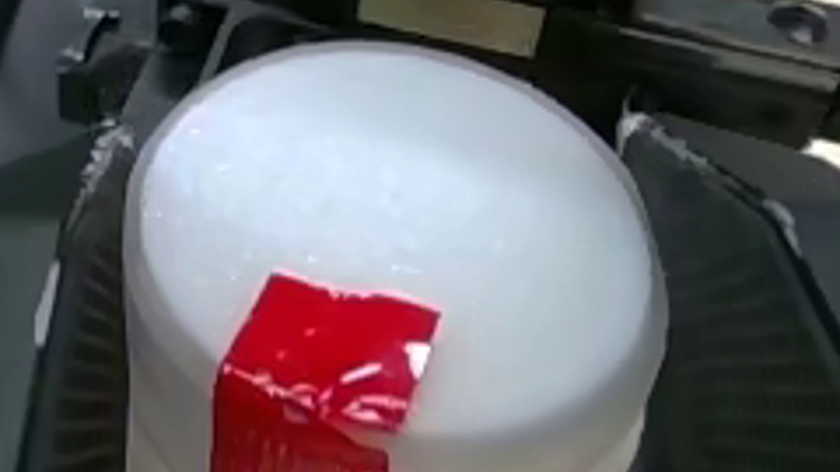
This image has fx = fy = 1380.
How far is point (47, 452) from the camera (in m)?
0.064
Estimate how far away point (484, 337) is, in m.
0.085
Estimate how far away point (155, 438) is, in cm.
9.1
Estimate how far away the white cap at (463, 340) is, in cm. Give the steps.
Physical size ≈ 3.4 cm
Opposite edges: (131, 340), (663, 340)
Apparent size = 663 - 131 = 532 px
Depth = focal length × physical size / apparent size = 1380 × 3.4 / 532 = 8.8 cm
